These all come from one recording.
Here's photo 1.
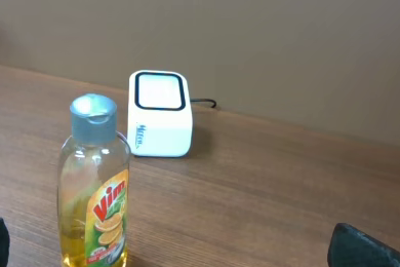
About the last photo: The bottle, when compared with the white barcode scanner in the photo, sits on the left.
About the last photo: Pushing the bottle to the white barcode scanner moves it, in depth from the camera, farther
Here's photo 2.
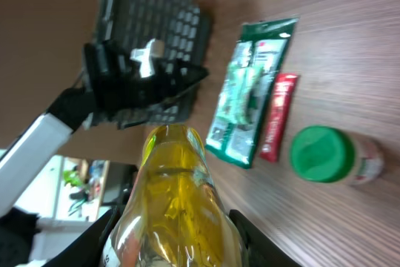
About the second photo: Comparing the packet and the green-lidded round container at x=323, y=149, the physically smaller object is the green-lidded round container.
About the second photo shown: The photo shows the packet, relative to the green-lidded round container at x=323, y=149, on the left.
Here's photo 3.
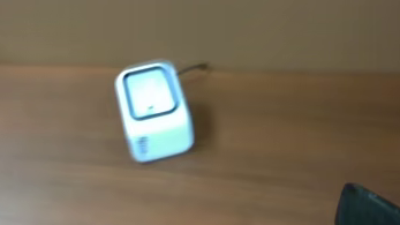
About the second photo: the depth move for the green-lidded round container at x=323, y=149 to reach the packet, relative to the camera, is farther
